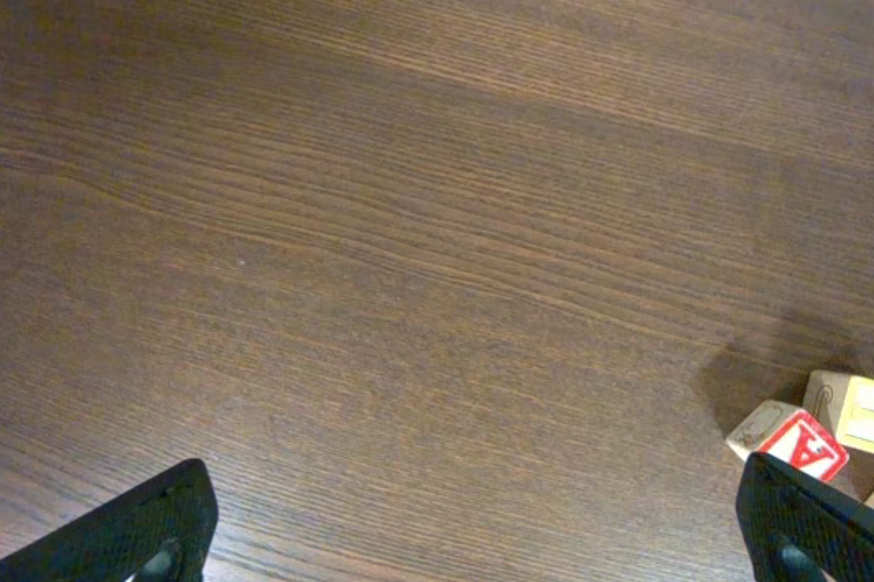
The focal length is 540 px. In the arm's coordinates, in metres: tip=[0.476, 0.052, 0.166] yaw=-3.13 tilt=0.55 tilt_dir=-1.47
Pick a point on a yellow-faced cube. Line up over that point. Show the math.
Yellow-faced cube: at (864, 410)
Spot straight below the gripper: (497, 399)
Error right in the picture ≈ 0.159 m
Error up in the picture ≈ -0.001 m
Picture right, in the arm's axes = (cos(yaw), sin(yaw)) = (cos(-3.13), sin(-3.13)) = (-1.000, -0.012)
Picture up, in the arm's axes = (-sin(yaw), cos(yaw)) = (0.012, -1.000)
Move = error right * picture right + error up * picture up = 0.159 * (-1.000, -0.012) + (-0.001) * (0.012, -1.000) = (-0.159, -0.001) m
Target = tip + move = (0.476, 0.052) + (-0.159, -0.001) = (0.317, 0.051) m
Distance to move = sqrt((-0.159)^2 + (-0.001)^2) = 0.159 m
Already lined up (within 0.02 m)? 0.159 >= 0.02, so no
